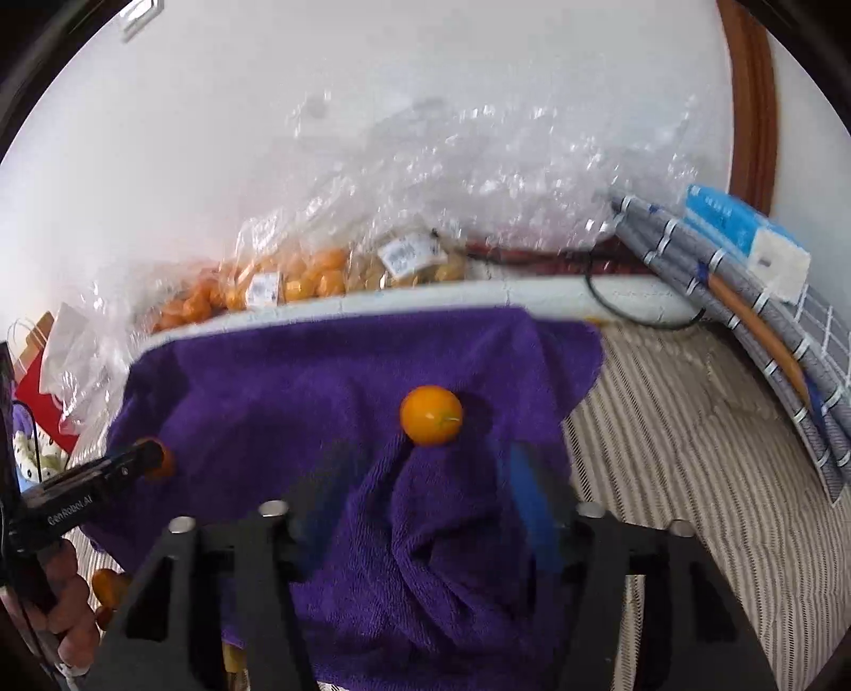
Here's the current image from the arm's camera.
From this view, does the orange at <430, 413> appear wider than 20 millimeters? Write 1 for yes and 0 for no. 1
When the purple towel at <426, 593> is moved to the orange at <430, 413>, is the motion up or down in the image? Up
